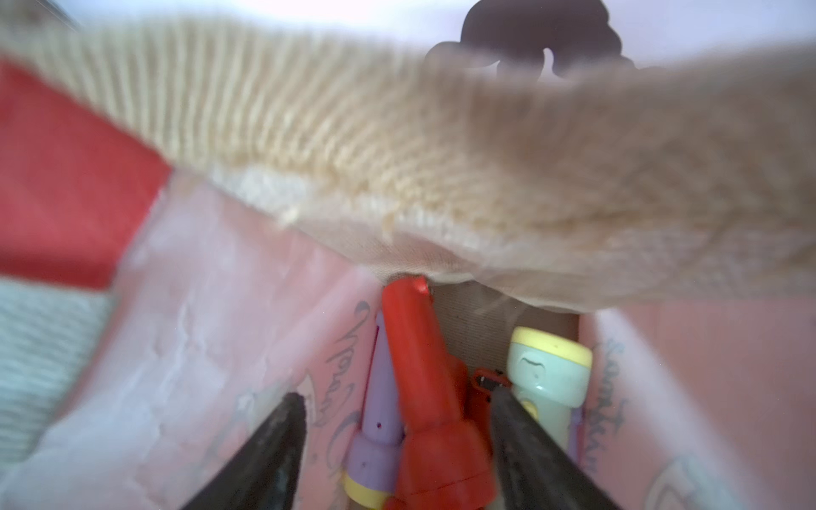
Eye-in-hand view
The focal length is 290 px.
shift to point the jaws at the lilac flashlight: Left by 1.8 centimetres, down by 12.1 centimetres
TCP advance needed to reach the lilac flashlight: 5.0 centimetres
